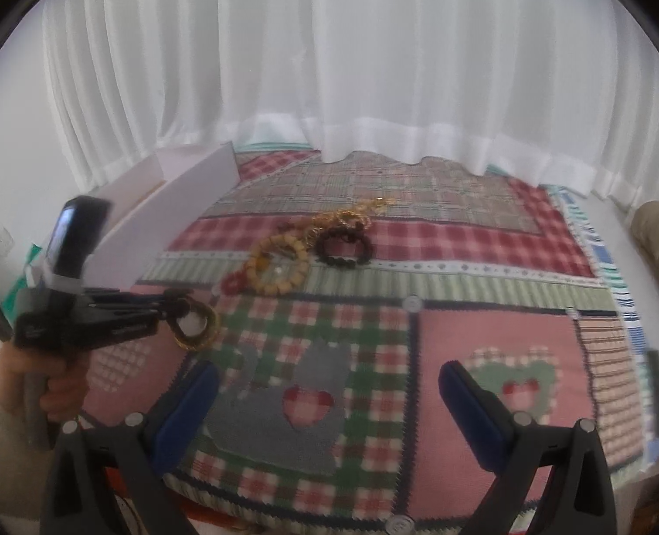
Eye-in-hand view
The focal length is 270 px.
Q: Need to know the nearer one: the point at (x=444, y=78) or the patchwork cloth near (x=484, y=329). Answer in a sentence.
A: The patchwork cloth near (x=484, y=329) is closer.
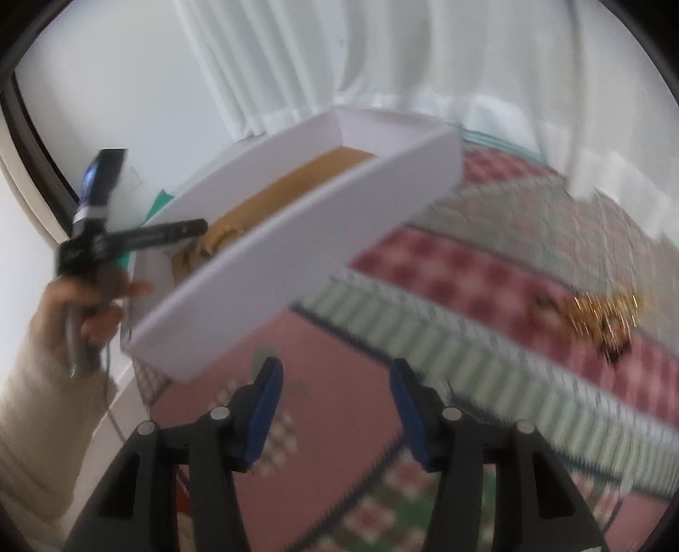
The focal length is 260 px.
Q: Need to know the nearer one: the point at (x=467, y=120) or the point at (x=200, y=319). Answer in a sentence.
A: The point at (x=200, y=319) is closer.
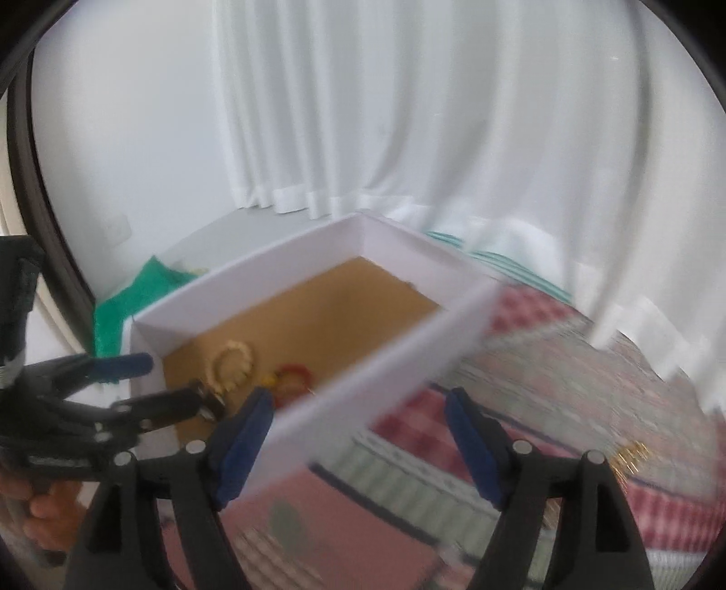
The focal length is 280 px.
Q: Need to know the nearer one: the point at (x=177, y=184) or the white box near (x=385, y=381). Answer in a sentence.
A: The white box near (x=385, y=381) is closer.
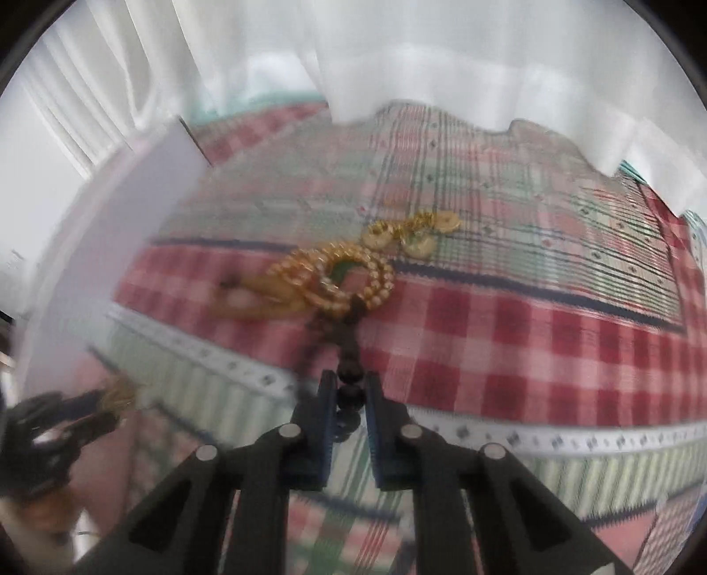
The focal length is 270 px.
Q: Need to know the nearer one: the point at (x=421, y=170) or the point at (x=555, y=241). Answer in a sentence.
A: The point at (x=555, y=241) is closer.
